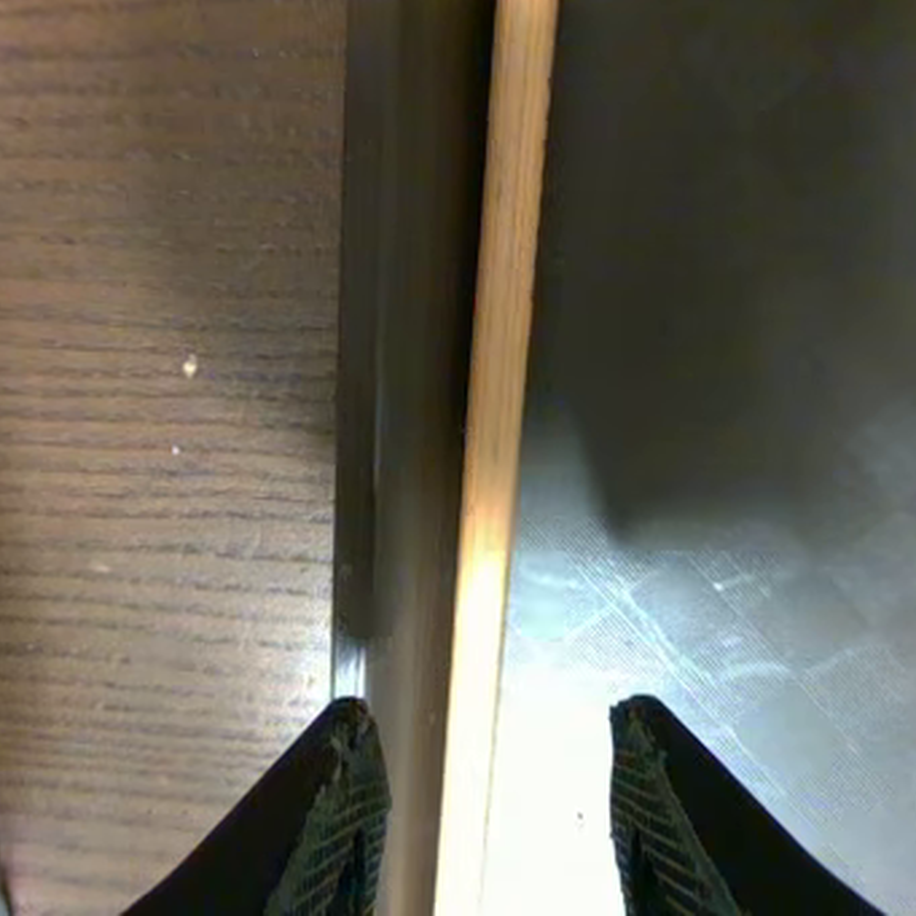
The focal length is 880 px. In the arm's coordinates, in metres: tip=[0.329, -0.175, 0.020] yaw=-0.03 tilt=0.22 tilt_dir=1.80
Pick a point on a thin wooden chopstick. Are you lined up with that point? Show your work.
Thin wooden chopstick: at (498, 409)
Going straight down, the gripper lands at: (487, 640)
Offset right in the image ≈ 0.001 m
Offset up in the image ≈ 0.032 m
Image right, in the arm's axes = (cos(yaw), sin(yaw)) = (cos(-0.03), sin(-0.03)) = (1.000, -0.030)
Image up, in the arm's axes = (-sin(yaw), cos(yaw)) = (0.030, 1.000)
Move = offset right * image right + offset up * image up = 0.001 * (1.000, -0.030) + 0.032 * (0.030, 1.000) = (0.002, 0.032) m
Target = tip + move = (0.329, -0.175) + (0.002, 0.032) = (0.331, -0.143) m
Length of the move = sqrt(0.002^2 + 0.032^2) = 0.032 m
Lined up (within 0.02 m)? 0.032 >= 0.02, so no
